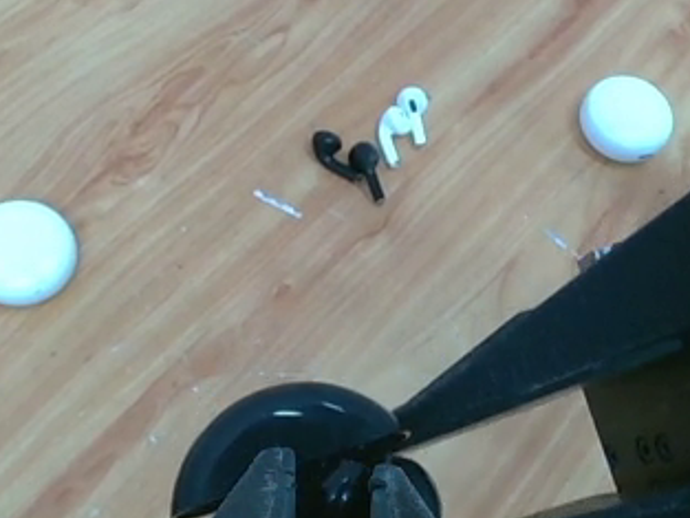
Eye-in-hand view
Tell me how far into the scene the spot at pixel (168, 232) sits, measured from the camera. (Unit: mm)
The camera is 417mm from the spot at pixel (168, 232).

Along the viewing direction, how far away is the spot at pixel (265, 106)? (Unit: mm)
Roughly 460mm from the viewpoint.

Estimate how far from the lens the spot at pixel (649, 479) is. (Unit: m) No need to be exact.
It's about 0.19m away.

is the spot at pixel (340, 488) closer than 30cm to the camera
yes

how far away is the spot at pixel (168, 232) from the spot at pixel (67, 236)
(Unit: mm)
Looks like 49mm.

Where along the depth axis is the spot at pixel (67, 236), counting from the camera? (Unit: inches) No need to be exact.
It's about 15in away.

